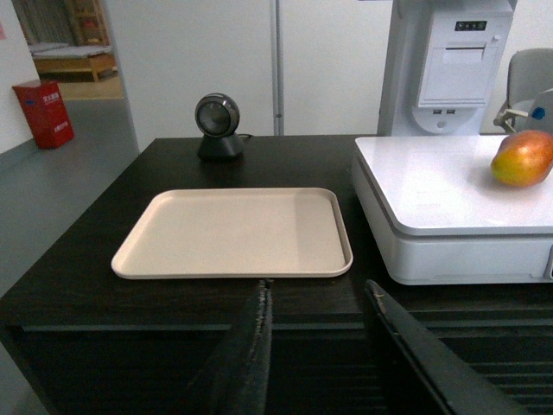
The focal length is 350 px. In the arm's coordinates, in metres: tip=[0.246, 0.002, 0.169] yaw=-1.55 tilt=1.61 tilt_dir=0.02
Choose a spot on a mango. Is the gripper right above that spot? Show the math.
Mango: pixel (523, 157)
Spot straight below the gripper: below the picture
Error right in the picture ≈ 0.263 m
Error up in the picture ≈ 0.298 m
Picture right, in the arm's axes = (cos(yaw), sin(yaw)) = (cos(-1.55), sin(-1.55)) = (0.021, -1.000)
Picture up, in the arm's axes = (-sin(yaw), cos(yaw)) = (1.000, 0.021)
Move = error right × picture right + error up × picture up = 0.263 × (0.021, -1.000) + 0.298 × (1.000, 0.021) = (0.304, -0.257) m
New position = tip + move = (0.246, 0.002) + (0.304, -0.257) = (0.550, -0.255) m
Distance to move = √(0.304² + (-0.257)²) = 0.398 m
Lined up (within 0.02 m)? 0.398 ≥ 0.02, so no
